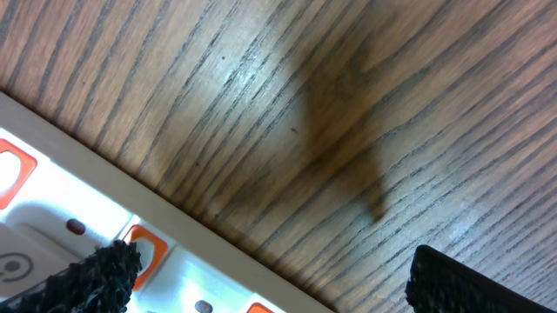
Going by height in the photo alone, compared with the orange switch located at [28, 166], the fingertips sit lower.
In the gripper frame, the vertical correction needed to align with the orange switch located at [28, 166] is 1.1 inches up.
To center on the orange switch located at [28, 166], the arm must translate left.
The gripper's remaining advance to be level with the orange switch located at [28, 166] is 0.5 inches.
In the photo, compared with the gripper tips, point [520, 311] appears lower.
